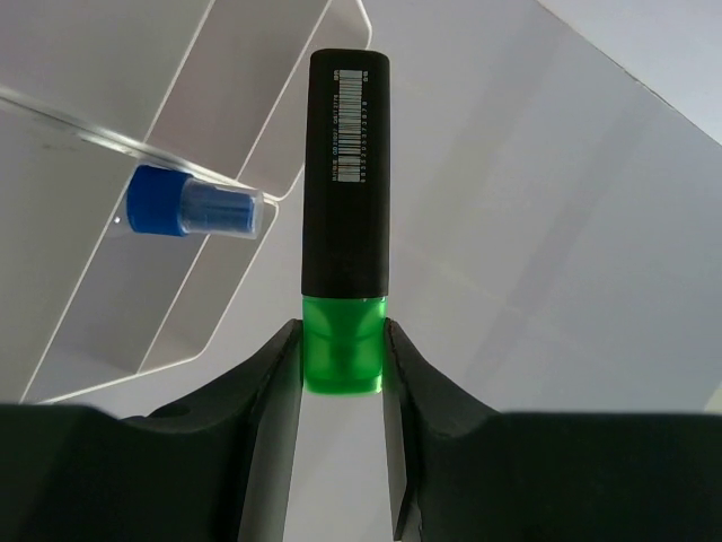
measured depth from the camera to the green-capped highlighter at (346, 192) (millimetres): 131
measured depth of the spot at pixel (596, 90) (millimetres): 631
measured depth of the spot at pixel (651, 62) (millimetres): 588
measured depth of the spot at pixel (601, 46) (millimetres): 614
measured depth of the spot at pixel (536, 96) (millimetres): 622
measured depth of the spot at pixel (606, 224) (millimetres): 674
